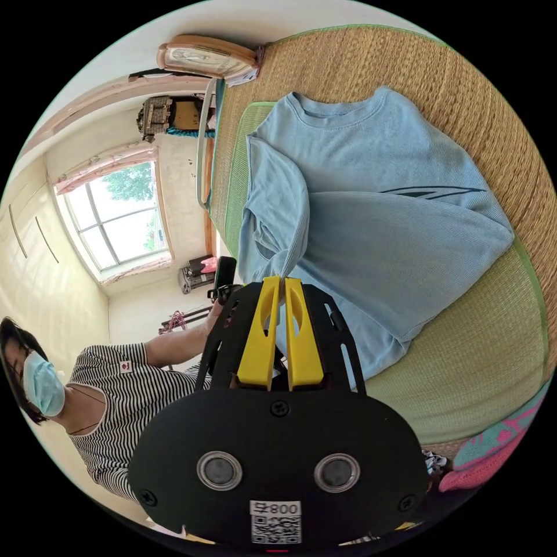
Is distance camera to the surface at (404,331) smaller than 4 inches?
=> No
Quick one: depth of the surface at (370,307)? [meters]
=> 0.279 meters
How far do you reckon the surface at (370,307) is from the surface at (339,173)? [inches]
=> 9.9 inches
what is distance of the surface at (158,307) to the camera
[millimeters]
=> 3153 millimeters
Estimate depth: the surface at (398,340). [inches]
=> 9.4 inches
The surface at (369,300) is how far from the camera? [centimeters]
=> 27.6 centimeters
